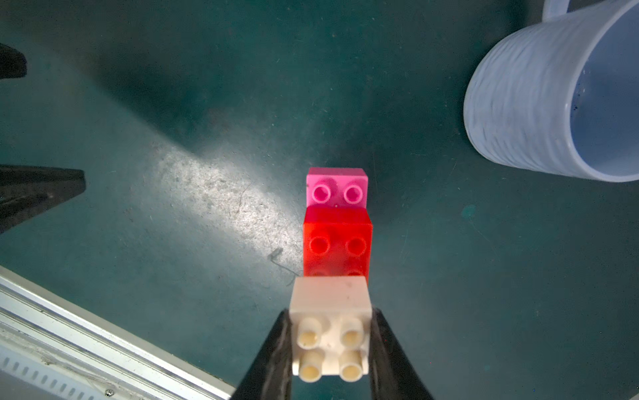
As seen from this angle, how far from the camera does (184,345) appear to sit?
0.894ft

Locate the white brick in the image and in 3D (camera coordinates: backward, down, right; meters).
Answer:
(331, 325), at (-0.081, 0.043, 0.003)

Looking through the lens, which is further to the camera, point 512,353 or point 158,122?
point 512,353

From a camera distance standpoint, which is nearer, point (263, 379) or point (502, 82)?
point (263, 379)

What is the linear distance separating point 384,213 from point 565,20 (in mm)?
167

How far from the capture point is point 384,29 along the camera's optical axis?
0.603 feet

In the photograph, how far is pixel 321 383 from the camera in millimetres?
292

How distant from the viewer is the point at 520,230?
23.5 centimetres

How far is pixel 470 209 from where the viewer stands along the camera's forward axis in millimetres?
228

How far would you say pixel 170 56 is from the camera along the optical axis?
0.19 metres

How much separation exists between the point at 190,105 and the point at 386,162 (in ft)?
0.60

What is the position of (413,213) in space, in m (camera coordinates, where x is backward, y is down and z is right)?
(-0.228, 0.016, 0.092)

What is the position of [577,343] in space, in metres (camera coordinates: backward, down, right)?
(-0.279, 0.171, 0.317)

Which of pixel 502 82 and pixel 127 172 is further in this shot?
pixel 127 172

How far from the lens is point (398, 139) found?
0.682 ft

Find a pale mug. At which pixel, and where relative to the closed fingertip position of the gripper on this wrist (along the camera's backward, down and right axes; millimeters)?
[560, 90], offset (-21, -102, 123)

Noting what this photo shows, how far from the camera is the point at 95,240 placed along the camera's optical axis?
23.2 cm

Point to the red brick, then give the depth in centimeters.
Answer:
(336, 242), 10.4 centimeters

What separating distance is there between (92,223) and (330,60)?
277 mm

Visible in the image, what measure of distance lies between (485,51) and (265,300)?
309mm
